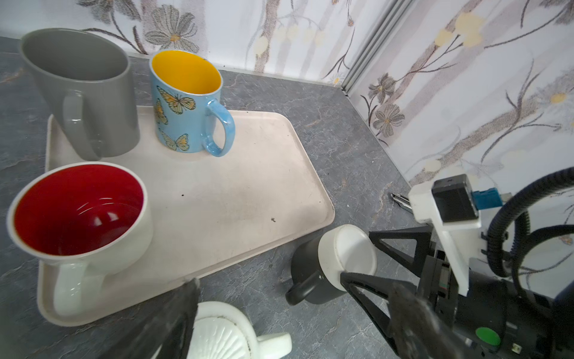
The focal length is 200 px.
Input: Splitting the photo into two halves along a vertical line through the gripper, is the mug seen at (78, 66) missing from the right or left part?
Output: Right.
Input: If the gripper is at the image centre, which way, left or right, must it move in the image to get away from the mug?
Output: Right.
